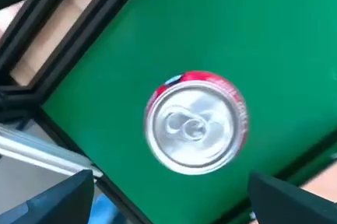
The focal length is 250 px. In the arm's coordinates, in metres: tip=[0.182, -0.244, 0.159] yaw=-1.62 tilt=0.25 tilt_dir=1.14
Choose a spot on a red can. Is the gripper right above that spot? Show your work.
Red can: at (197, 123)
Where the gripper would land: (182, 151)
Error right in the image: about 0.007 m
Error up in the image: about 0.017 m
Image right, in the arm's axes = (cos(yaw), sin(yaw)) = (cos(-1.62), sin(-1.62)) = (-0.049, -0.999)
Image up, in the arm's axes = (-sin(yaw), cos(yaw)) = (0.999, -0.049)
Move = error right * image right + error up * image up = 0.007 * (-0.049, -0.999) + 0.017 * (0.999, -0.049) = (0.017, -0.008) m
Target = tip + move = (0.182, -0.244) + (0.017, -0.008) = (0.199, -0.252) m
Length of the move = sqrt(0.017^2 + (-0.008)^2) = 0.019 m
Lined up (within 0.02 m)? 0.019 < 0.02, so yes
